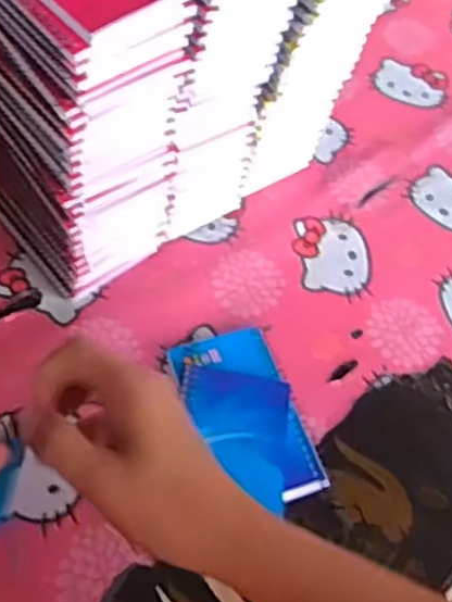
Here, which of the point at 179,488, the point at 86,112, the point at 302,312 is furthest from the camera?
the point at 302,312

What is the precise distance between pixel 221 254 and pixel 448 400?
0.741 ft

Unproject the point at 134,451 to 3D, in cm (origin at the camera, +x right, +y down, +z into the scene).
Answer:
(-4.3, 6.8, 37.3)

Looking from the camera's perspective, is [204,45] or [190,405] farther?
[190,405]

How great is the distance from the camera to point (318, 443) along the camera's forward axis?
0.643 m

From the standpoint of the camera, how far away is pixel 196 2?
0.466 meters

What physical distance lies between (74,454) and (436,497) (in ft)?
1.191

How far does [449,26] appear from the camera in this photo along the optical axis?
0.974 meters

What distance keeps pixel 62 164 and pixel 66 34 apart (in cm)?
10.8

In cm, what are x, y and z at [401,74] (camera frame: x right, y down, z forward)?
(20.4, -26.4, 89.6)

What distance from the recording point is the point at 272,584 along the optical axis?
1.247 ft

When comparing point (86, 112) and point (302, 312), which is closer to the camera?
point (86, 112)

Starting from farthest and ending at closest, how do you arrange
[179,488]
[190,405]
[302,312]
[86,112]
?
1. [302,312]
2. [190,405]
3. [86,112]
4. [179,488]

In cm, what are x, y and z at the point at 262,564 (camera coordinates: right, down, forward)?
(1.5, 11.7, 37.9)

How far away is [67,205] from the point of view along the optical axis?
1.791ft

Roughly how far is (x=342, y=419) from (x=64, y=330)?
0.235 metres

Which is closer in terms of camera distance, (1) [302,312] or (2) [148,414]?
(2) [148,414]

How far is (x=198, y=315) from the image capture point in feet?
2.221

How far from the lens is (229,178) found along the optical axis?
0.702 m

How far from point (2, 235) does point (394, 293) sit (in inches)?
14.15

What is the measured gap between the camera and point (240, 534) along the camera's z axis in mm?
380

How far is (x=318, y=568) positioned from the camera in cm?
38.5

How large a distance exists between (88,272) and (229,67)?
0.206m
